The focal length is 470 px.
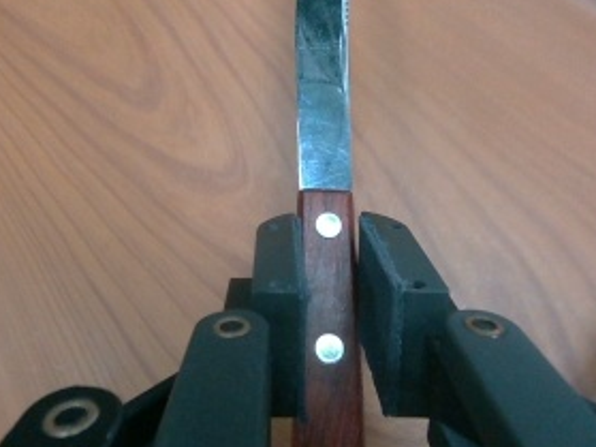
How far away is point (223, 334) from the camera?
68 millimetres

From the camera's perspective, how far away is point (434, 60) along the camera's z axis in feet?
0.54

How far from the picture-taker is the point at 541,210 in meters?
0.14

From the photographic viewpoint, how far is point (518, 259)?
13.9 cm

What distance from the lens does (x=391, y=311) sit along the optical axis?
7.6 centimetres

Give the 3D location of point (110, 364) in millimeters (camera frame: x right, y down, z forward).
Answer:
(-58, 43, 141)

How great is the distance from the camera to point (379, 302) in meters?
0.08

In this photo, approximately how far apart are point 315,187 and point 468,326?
0.04 meters

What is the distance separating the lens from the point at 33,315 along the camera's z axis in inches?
5.85

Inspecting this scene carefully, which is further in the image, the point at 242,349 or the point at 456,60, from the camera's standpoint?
the point at 456,60

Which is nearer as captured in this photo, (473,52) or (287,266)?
(287,266)

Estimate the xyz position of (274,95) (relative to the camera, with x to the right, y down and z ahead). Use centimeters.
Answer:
(-0.8, -4.6, 16.5)

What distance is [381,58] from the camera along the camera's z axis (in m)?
0.17

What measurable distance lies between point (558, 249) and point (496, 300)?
25mm

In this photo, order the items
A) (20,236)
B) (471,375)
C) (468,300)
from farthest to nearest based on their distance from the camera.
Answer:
(20,236)
(468,300)
(471,375)

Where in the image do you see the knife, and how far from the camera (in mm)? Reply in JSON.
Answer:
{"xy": [325, 131], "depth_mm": 106}

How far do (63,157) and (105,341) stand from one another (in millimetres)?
70

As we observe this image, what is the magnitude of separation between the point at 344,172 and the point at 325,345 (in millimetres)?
37
